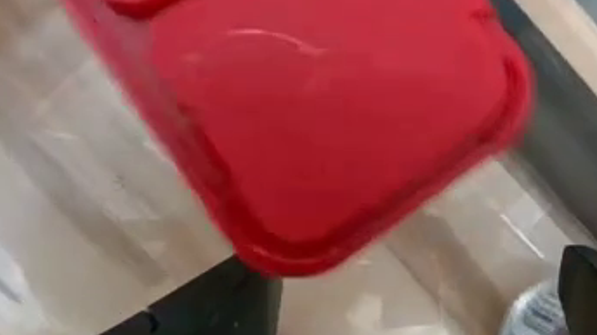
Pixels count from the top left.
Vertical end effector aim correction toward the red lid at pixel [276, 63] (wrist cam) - up
